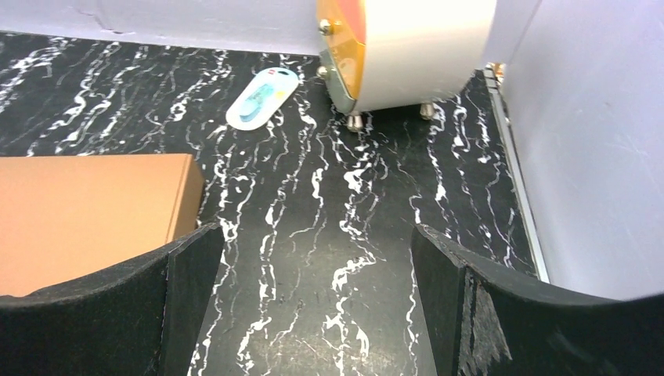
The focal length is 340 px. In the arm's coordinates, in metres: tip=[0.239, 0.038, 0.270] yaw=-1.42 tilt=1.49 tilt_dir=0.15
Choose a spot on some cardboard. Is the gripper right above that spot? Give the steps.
Cardboard: pixel (95, 209)
Where the gripper would land: (321, 350)
Offset right in the picture ≈ -0.256 m
Offset up in the picture ≈ 0.133 m
Picture right, in the arm's axes = (cos(yaw), sin(yaw)) = (cos(-1.42), sin(-1.42)) = (0.150, -0.989)
Picture up, in the arm's axes = (-sin(yaw), cos(yaw)) = (0.989, 0.150)
Move = offset right * picture right + offset up * picture up = -0.256 * (0.150, -0.989) + 0.133 * (0.989, 0.150) = (0.093, 0.273) m
New position = tip + move = (0.239, 0.038) + (0.093, 0.273) = (0.332, 0.311) m
Distance to move = sqrt(0.093^2 + 0.273^2) = 0.288 m
Lined up (within 0.02 m)? 0.288 >= 0.02, so no
